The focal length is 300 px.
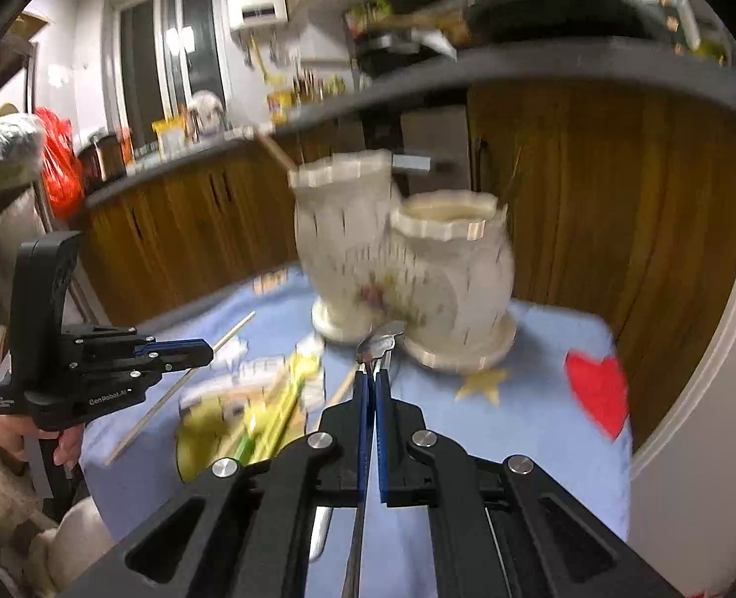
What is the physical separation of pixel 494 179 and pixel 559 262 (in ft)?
0.54

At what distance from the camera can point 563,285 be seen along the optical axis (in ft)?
1.22

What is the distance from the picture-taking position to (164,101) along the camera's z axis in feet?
4.21

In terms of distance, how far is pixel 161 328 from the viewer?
1.29m

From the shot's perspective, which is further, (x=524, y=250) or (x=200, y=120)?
(x=200, y=120)

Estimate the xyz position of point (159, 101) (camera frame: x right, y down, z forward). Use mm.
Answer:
(-1311, -1253, 1265)

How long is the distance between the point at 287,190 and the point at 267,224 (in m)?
0.19

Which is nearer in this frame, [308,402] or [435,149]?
[308,402]

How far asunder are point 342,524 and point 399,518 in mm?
32

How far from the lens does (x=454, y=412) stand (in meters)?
0.19

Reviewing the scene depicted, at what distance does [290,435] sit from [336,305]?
0.11m

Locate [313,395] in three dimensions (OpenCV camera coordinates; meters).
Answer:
(-0.043, 0.076, 0.229)

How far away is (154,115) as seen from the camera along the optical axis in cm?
128.7

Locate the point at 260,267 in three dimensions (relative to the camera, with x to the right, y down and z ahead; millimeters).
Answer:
(-529, -155, 1435)

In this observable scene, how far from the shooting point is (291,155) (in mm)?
1251

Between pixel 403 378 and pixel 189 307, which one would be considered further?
pixel 189 307

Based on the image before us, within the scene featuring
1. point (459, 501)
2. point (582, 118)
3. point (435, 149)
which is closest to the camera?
point (459, 501)

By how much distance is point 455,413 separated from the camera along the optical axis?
192 millimetres

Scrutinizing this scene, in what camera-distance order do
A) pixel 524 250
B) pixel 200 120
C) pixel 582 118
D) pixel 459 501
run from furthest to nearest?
pixel 200 120
pixel 524 250
pixel 582 118
pixel 459 501

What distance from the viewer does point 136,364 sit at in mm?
148

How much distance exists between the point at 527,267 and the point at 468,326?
0.31 m

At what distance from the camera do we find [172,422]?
20.9cm

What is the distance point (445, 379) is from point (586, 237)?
28.0 centimetres
